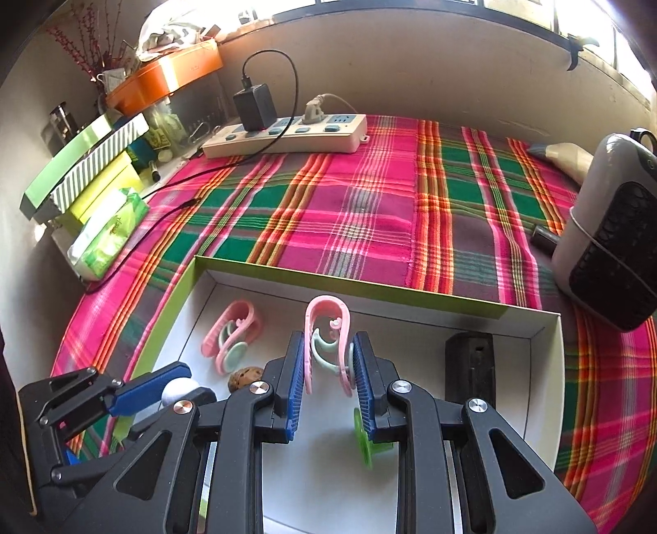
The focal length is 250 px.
> Q: distance between the point at (294, 472) and the point at (391, 156), in cm?
30.4 centimeters.
> Which sits further from the lens, the point at (226, 214) or the point at (378, 369)?
The point at (226, 214).
> what's the real distance the point at (431, 366) to the point at (341, 247)
Measure in cm.
10.7 centimeters.
> closer to camera: the point at (341, 247) or the point at (294, 472)?
The point at (294, 472).
> Guess how far the point at (391, 156) is from the lens. Measure in cm.
26.2 centimeters.
